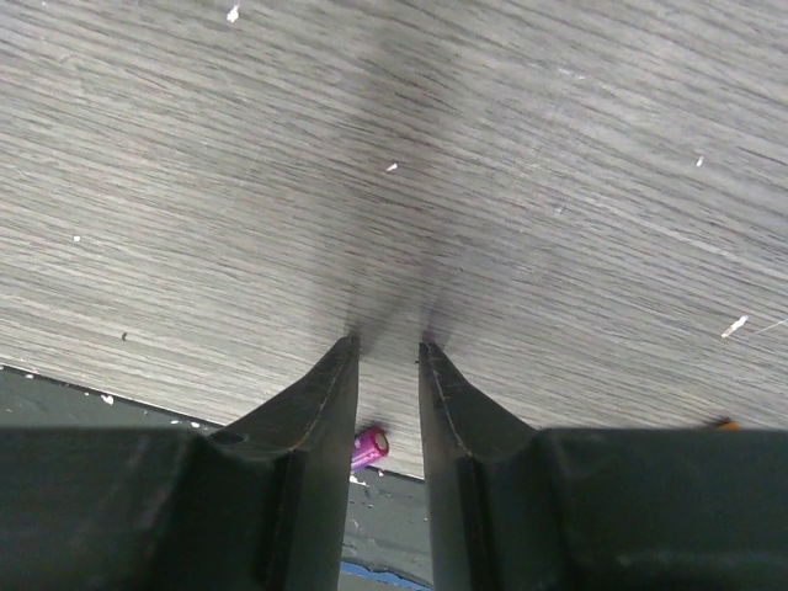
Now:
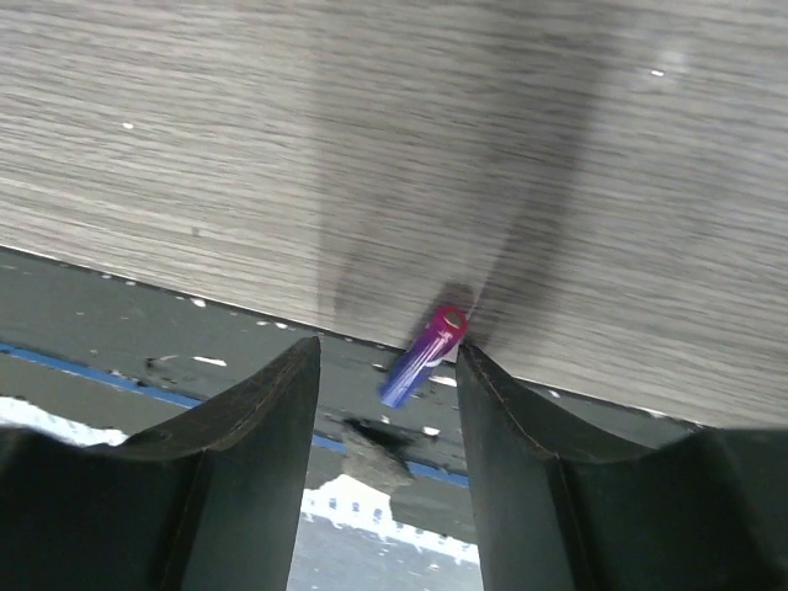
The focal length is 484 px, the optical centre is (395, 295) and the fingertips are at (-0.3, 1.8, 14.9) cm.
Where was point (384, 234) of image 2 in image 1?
[312, 355]
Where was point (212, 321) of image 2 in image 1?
[117, 418]
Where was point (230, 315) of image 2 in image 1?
[141, 413]
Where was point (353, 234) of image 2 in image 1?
[284, 353]
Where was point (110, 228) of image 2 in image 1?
[22, 323]
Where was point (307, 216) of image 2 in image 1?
[243, 334]
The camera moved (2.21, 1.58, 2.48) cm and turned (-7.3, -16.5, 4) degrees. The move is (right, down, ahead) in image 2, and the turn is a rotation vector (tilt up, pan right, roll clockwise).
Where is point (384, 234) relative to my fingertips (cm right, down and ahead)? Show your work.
In image 1: (312, 355)
Lens distortion: small
With the camera's turn undone = (312, 355) rotated by (7.3, 16.5, -4) degrees = (455, 293)
Shift in x = 455 - 384 = 71 px
Pixels from centre = 455 - 395 = 60 px
Depth = (focal length × move right - pixels from centre × move ahead) / shift = (484 × 2.21 - 60 × 2.48) / 71 = (1069.64 - 148.8) / 71 = 920.84 / 71 = 13.0 cm
Right of the camera = (x - centre x) × depth / focal length = (384 - 395) × 13.0 / 484 = -0.3 cm
Down from the camera = (y - centre y) × depth / focal length = (234 - 295) × 13.0 / 484 = -1.6 cm
Offset = (right, down, depth) - fingertips = (-0.3, -1.6, 13.0) - (-0.3, 1.8, 14.9) = (0.0, -3.4, -1.9) cm
If I closed now, would that point be between the fingertips? no
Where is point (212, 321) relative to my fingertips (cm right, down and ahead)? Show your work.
In image 1: (117, 418)
Lens distortion: small
With the camera's turn undone = (117, 418) rotated by (7.3, 16.5, -4) degrees = (290, 356)
Shift in x = 290 - 212 = 78 px
Pixels from centre = 290 - 395 = -105 px
Depth = (focal length × move right - pixels from centre × move ahead) / shift = (484 × 2.21 - (-105) × 2.48) / 78 = (1069.64 - (-260.4)) / 78 = 1330.04 / 78 = 17.1 cm
Right of the camera = (x - centre x) × depth / focal length = (212 - 395) × 17.1 / 484 = -6.5 cm
Down from the camera = (y - centre y) × depth / focal length = (321 - 295) × 17.1 / 484 = 0.9 cm
Offset = (right, down, depth) - fingertips = (-6.5, 0.9, 17.1) - (-0.3, 1.8, 14.9) = (-6.2, -0.9, 2.2) cm
If I closed now, would that point be between the fingertips? no
